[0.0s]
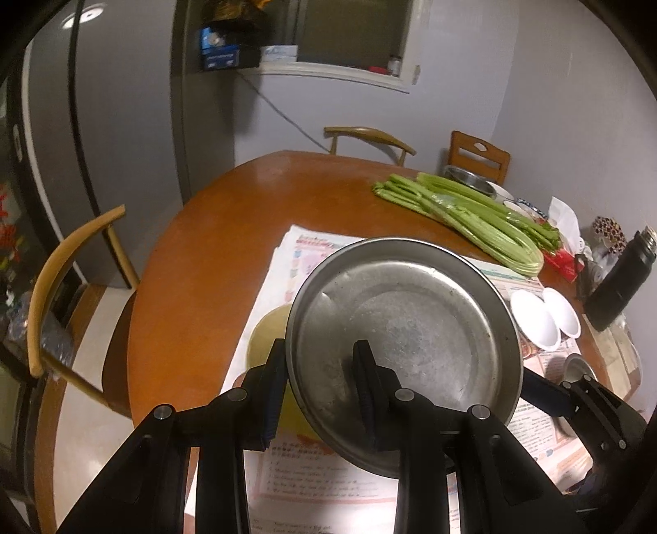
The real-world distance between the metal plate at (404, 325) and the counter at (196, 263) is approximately 29.0 cm.
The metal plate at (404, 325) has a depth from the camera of 14.2 cm.
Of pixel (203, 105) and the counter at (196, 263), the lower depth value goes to the counter at (196, 263).
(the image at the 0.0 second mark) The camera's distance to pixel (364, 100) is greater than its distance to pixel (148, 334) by 84.6 cm.
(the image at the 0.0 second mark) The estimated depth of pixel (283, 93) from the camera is 103.5 cm.
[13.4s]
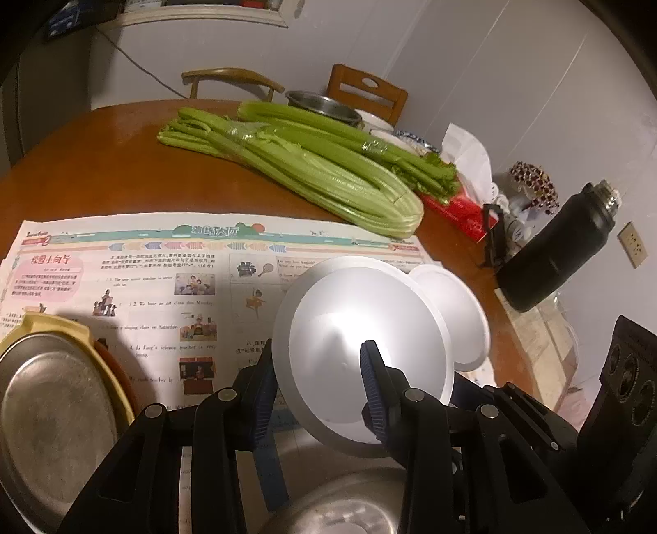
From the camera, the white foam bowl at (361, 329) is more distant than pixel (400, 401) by 9.1 cm.
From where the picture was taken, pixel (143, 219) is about 20.2 cm away.
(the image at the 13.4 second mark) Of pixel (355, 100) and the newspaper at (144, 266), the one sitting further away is pixel (355, 100).
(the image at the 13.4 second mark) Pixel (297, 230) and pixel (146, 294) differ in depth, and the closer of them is pixel (146, 294).
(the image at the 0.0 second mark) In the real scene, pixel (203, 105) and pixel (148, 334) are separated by 92.6 cm, point to point.
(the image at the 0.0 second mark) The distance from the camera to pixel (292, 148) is 128.1 cm.
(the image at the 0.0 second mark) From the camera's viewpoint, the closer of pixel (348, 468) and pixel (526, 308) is pixel (348, 468).
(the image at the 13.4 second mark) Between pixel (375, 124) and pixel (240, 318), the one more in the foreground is pixel (240, 318).
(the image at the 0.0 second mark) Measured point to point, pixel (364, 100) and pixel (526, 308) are 128.1 cm apart.
